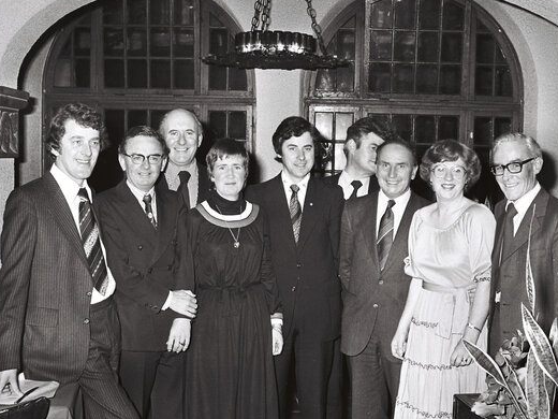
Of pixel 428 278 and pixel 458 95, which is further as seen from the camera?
pixel 458 95

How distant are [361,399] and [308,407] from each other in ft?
0.86

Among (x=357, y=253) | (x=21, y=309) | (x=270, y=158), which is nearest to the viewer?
(x=21, y=309)

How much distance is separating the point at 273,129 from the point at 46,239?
4129 mm

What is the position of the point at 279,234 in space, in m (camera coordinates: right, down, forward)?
(0.00, 0.12, 3.58)

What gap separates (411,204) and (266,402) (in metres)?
1.09

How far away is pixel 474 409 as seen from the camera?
8.11 ft

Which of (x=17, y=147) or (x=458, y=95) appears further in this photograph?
(x=458, y=95)

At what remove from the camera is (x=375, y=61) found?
7.10 m

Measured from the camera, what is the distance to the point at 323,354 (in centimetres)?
361

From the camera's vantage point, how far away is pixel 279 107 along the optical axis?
6964 mm

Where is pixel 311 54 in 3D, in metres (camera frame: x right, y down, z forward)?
(0.21, -0.98, 4.97)

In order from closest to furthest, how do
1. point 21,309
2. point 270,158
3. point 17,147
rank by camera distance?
point 21,309
point 17,147
point 270,158

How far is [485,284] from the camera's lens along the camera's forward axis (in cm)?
318

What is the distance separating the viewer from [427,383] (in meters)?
3.21

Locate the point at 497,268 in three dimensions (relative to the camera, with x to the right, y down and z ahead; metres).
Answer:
(0.94, 0.25, 3.32)

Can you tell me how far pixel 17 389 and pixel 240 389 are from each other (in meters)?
0.97

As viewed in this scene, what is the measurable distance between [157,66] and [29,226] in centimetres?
435

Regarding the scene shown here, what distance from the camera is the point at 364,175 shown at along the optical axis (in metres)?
4.14

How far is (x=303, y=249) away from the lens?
3588 mm

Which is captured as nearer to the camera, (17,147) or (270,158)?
(17,147)

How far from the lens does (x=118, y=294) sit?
10.8 ft

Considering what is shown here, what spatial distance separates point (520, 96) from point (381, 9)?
151 cm
